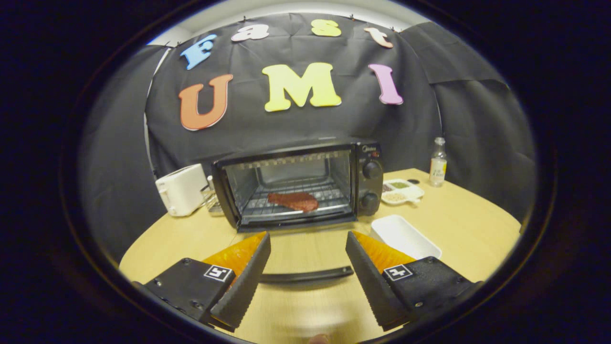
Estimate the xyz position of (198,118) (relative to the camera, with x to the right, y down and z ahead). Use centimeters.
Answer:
(-51.6, -29.9, 52.4)

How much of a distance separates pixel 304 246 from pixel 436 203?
0.384 meters

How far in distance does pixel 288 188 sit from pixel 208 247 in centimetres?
29.6

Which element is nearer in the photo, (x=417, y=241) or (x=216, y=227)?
(x=417, y=241)

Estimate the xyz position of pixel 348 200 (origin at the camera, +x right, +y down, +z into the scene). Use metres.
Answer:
(0.085, 0.067, 0.328)

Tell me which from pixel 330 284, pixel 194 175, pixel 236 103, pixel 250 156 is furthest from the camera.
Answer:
pixel 236 103

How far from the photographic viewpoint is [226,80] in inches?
19.81

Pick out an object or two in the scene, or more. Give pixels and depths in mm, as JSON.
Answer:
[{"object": "empty white rectangular tray", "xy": [405, 236], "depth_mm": 225}, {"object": "small bottle", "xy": [437, 162], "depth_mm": 389}, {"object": "black toaster oven", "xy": [367, 157], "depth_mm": 266}, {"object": "white toaster", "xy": [181, 189], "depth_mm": 366}]

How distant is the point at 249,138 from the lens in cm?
59.5

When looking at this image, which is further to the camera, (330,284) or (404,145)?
(404,145)

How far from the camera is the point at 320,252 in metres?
0.248

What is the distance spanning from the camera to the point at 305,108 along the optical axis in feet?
1.961

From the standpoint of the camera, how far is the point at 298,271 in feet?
0.669

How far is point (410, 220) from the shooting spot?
0.950ft

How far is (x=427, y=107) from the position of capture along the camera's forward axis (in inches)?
25.27

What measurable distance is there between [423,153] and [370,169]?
728 millimetres

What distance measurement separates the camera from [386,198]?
0.387 m

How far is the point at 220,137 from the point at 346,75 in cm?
67.6
